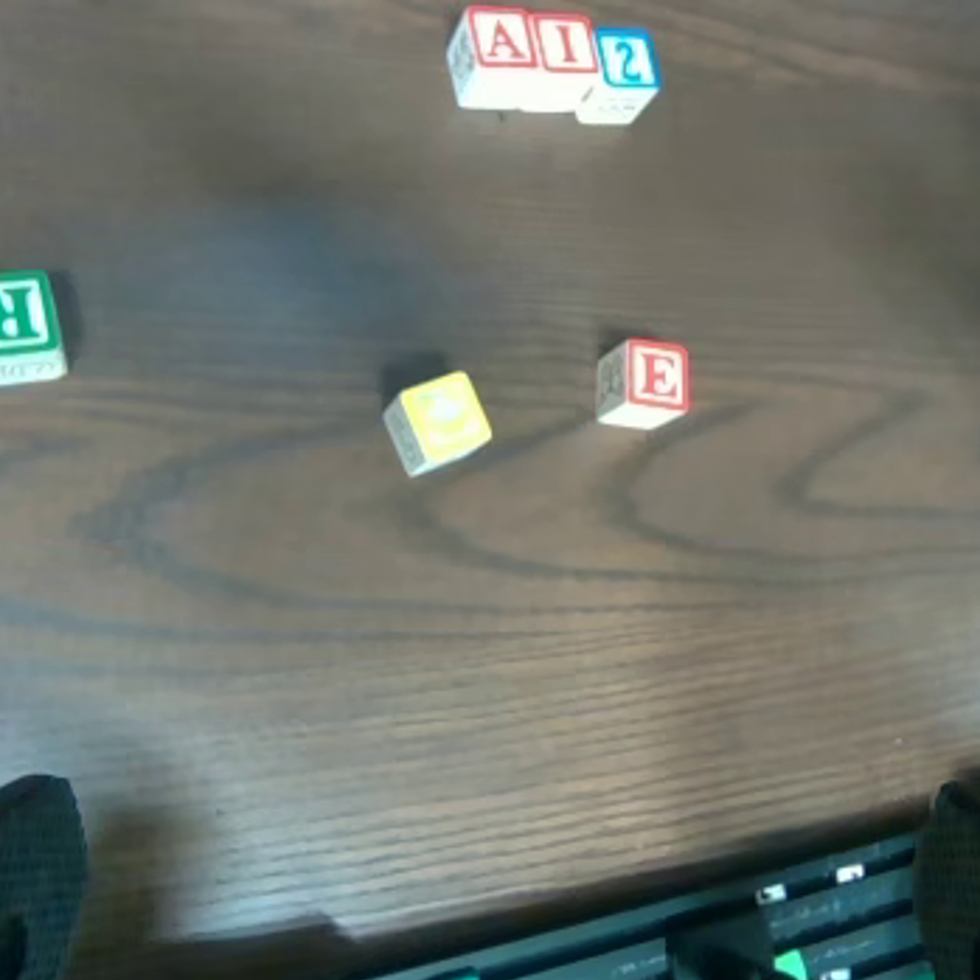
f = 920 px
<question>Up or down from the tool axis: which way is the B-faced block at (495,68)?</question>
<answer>Up.</answer>
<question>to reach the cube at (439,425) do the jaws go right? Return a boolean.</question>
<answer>False</answer>
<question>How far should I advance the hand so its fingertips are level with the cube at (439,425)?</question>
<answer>26.3 cm.</answer>
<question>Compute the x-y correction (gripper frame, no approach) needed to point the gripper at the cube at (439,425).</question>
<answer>Left: 2.1 cm; down: 5.6 cm.</answer>
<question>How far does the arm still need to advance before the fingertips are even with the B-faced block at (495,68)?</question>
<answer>36.6 cm.</answer>
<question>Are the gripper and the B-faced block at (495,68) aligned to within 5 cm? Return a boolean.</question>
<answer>False</answer>
